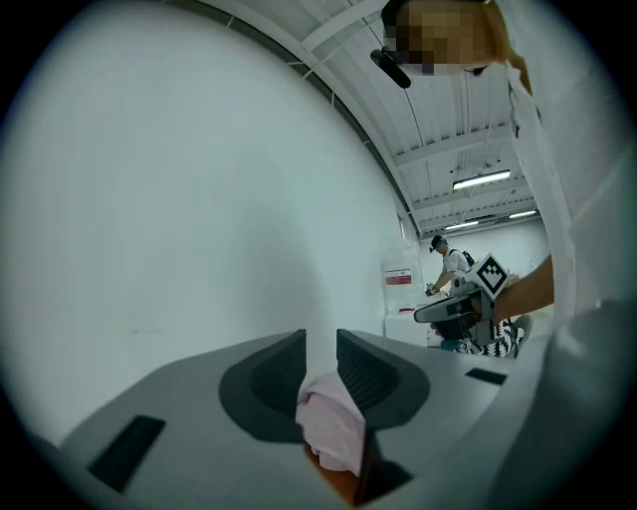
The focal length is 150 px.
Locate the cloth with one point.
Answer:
(333, 425)

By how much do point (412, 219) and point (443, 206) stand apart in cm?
92.9

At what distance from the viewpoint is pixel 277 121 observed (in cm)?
51.2

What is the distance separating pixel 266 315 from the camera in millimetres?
366

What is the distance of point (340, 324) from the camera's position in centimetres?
59.7

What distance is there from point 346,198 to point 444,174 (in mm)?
2713

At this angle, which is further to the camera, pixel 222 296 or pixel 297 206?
pixel 297 206

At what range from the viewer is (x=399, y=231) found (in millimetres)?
2134

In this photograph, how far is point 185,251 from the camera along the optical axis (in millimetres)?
250

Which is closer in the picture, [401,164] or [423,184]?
[401,164]

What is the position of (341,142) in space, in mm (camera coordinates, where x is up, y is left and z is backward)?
(886, -186, -1009)

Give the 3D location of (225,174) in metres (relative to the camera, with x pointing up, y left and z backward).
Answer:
(0.216, 0.247, -0.335)

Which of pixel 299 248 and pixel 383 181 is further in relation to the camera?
pixel 383 181

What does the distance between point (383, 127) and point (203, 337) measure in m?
2.279

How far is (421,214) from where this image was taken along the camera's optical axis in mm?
3803

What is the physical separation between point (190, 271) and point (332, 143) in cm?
106.7

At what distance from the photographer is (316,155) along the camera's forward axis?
0.688 metres

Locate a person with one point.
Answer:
(453, 264)

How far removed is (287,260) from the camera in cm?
45.2
